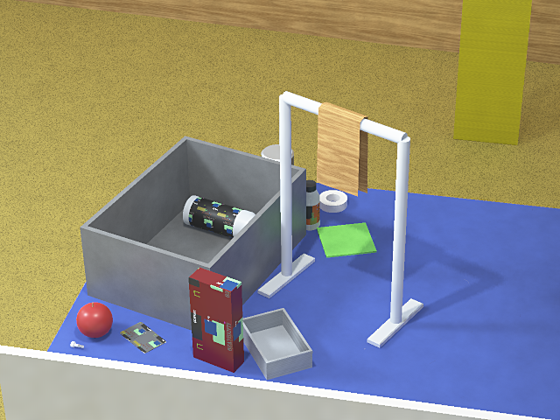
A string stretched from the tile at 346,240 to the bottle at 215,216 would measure 29 centimeters.
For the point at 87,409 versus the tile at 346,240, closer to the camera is the point at 87,409.
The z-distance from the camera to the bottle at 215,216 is 293 centimeters.
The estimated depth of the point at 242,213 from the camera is 291 centimeters.
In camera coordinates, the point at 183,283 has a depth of 264 centimeters.
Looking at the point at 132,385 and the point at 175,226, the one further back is the point at 175,226.
